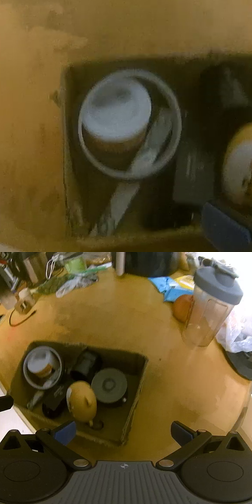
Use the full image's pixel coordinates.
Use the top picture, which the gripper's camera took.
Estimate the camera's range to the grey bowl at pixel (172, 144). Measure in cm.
25.2 cm
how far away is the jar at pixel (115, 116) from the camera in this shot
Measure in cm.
23.4 cm
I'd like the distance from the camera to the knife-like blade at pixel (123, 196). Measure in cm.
24.7 cm
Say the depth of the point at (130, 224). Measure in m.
0.252 m
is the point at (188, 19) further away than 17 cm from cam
yep
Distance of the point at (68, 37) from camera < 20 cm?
nope
